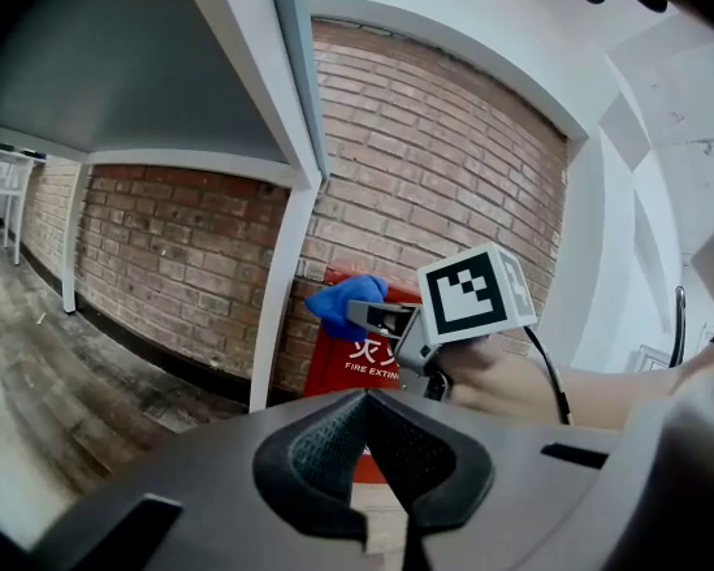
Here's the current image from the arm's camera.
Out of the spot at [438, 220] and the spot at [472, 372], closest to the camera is the spot at [472, 372].
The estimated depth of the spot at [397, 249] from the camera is 0.540 m.
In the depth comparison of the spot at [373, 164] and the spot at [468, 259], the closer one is the spot at [468, 259].
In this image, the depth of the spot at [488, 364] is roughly 0.137 m.
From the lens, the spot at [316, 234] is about 0.519 m away.
